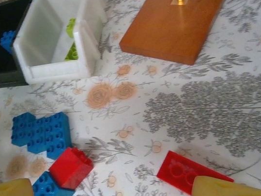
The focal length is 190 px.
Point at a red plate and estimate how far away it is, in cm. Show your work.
Pixel: (186, 169)
Edge pixels: (188, 193), (201, 164)
Size in the image = sqrt((201 - 188)**2 + (193 - 164)**2) = 32 px
Actual size ~ 3.1 cm
Depth = focal length * actual size / size in the image = 190 * 3.1 / 32 = 18.4 cm
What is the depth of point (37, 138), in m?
0.276
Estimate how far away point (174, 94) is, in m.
0.253
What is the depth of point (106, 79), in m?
0.305
